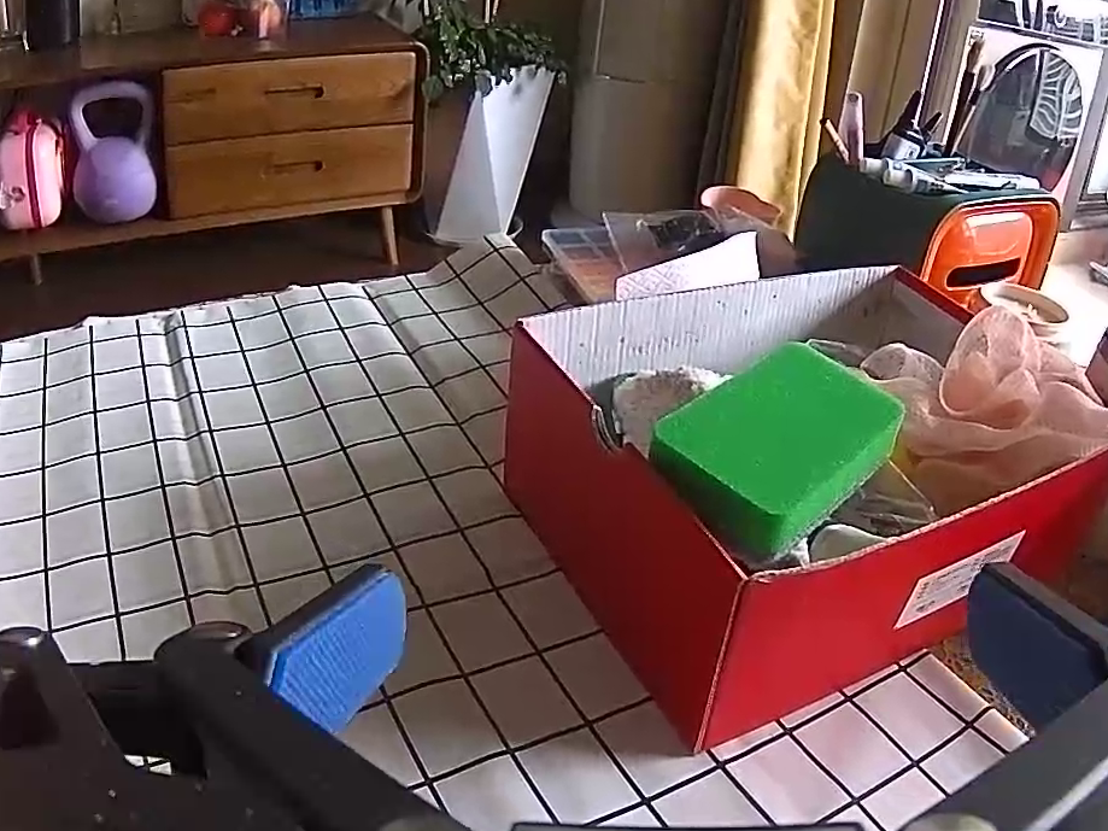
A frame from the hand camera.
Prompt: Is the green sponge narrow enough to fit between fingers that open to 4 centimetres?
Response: no

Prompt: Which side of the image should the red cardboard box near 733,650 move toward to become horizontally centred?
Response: left

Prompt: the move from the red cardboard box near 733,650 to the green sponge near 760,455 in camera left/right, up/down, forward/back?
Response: right by 1.1 centimetres; up by 6.9 centimetres; forward by 3.0 centimetres

